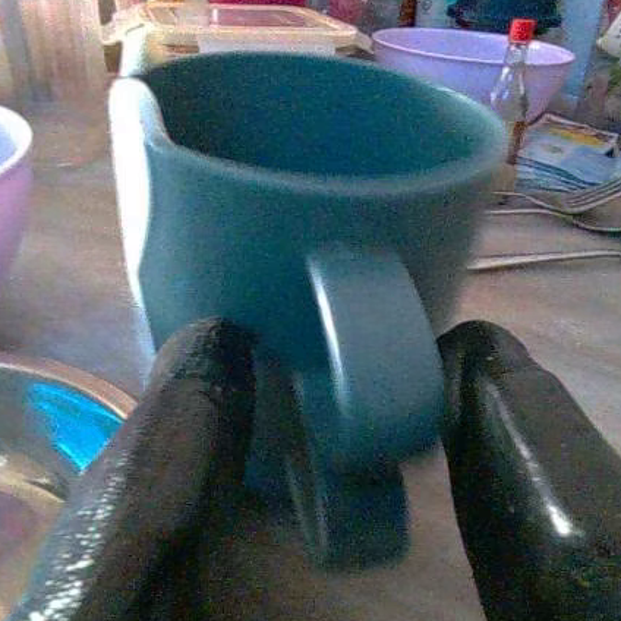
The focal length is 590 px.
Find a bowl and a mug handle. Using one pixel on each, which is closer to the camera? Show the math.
Bowl: at (476, 63), depth ≈ 34.6 cm
Mug handle: at (372, 409), depth ≈ 7.3 cm
Depths: 7.3 < 34.6
Closer to the camera: mug handle
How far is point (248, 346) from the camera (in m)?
0.10
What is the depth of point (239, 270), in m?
0.09
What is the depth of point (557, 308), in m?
0.24
